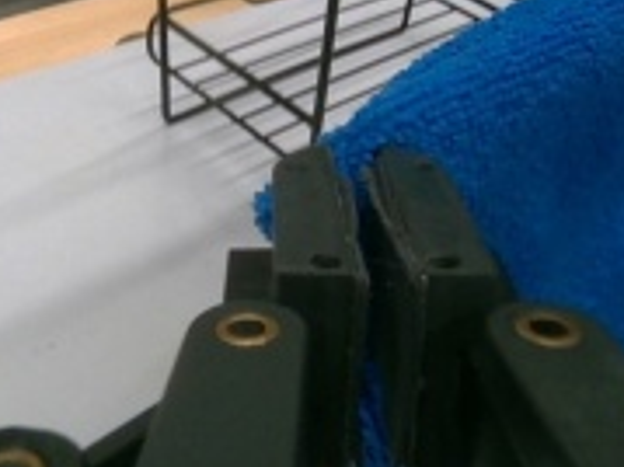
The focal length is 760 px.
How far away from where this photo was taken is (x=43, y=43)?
0.473 meters

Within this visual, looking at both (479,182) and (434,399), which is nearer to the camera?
(434,399)

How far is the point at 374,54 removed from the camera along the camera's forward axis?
1.567 ft

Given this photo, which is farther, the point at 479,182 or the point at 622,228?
the point at 622,228

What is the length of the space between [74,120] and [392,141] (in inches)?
12.30

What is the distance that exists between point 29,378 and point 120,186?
0.112m

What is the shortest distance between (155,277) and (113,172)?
73 millimetres

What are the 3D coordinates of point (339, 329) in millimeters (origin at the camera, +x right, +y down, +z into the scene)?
(3, 10, 80)

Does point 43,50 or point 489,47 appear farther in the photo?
point 43,50

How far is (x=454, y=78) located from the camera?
0.120 metres

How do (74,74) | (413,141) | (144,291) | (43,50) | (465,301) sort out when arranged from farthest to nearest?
(43,50) > (74,74) > (144,291) > (413,141) > (465,301)

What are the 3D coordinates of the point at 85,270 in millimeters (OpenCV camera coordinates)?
(-96, 15, 316)

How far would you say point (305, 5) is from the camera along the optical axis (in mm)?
517

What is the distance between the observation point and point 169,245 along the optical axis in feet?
1.093

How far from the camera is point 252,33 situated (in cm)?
47.8

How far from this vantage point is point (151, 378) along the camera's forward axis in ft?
0.928

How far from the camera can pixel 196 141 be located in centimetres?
39.1

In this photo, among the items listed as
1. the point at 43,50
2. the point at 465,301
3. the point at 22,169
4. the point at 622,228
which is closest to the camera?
the point at 465,301

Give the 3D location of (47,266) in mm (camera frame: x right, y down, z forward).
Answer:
(-111, 14, 314)

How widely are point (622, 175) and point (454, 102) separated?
5.7cm

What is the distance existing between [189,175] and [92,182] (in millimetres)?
47

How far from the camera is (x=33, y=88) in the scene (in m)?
0.403

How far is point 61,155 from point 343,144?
286 millimetres
